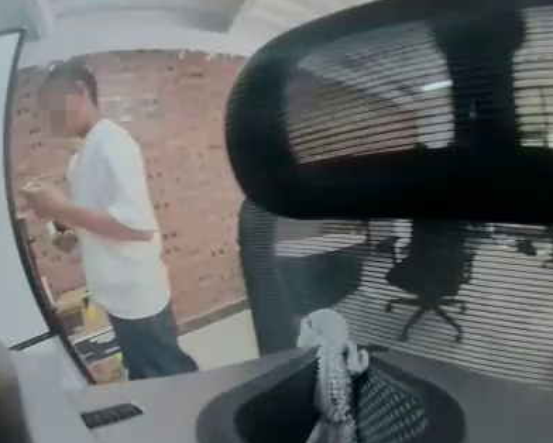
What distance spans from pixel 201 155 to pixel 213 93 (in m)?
0.554

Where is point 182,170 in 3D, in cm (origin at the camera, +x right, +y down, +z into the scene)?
(-75.4, -40.8, 171.4)

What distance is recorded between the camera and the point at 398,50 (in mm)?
83

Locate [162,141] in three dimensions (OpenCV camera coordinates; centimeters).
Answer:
(-90.2, -61.7, 163.0)

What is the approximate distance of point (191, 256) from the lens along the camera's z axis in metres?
1.772

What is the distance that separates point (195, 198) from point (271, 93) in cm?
175.9

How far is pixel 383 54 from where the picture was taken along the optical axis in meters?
0.090

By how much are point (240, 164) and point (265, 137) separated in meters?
0.032

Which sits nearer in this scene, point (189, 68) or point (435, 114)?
point (435, 114)

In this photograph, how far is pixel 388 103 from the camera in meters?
0.095

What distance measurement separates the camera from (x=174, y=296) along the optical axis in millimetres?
1715

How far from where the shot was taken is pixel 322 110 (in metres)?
0.121

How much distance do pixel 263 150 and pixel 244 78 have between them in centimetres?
5.7

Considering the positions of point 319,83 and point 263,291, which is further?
point 263,291

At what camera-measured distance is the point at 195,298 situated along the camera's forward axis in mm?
1785

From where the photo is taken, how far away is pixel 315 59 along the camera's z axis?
0.393 ft

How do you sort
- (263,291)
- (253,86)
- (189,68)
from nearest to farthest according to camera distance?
(253,86)
(263,291)
(189,68)
